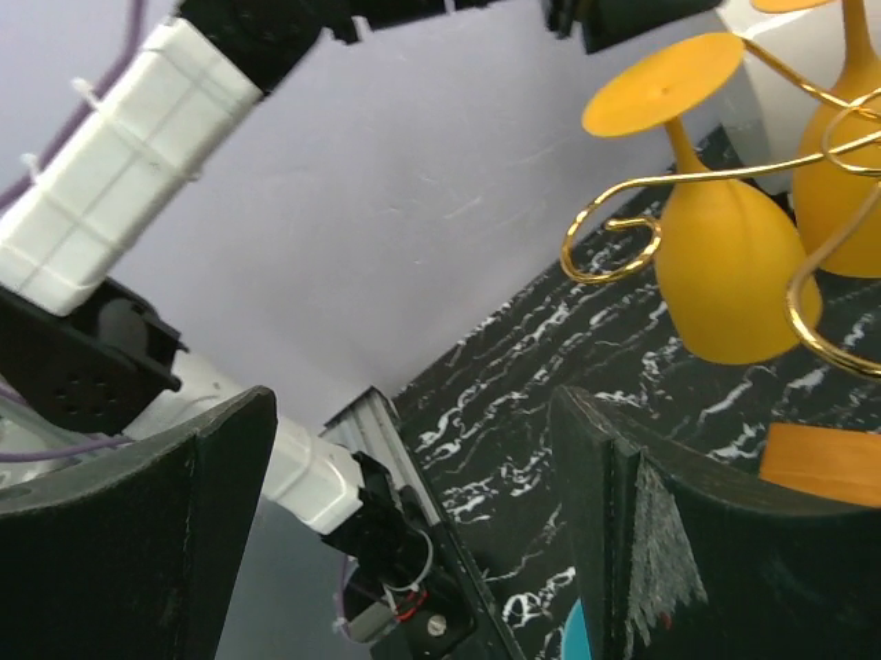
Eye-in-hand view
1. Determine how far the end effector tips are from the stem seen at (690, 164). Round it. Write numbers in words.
Twenty-two centimetres.
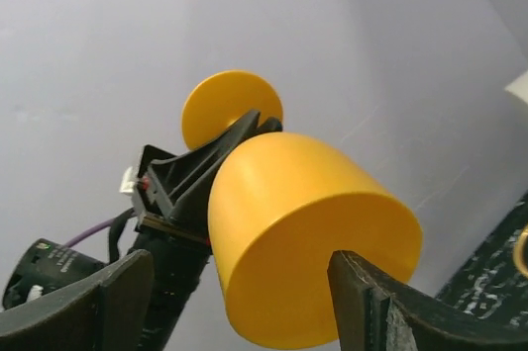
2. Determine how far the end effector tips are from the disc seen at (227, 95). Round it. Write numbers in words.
Fifteen centimetres.
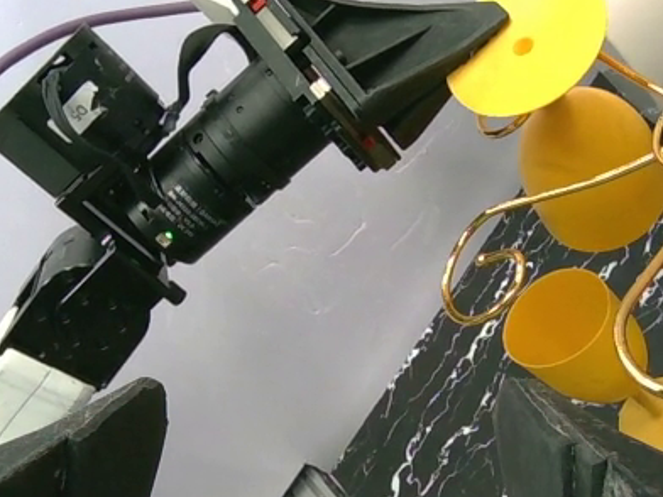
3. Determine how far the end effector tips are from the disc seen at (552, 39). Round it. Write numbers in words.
Twenty-two centimetres.
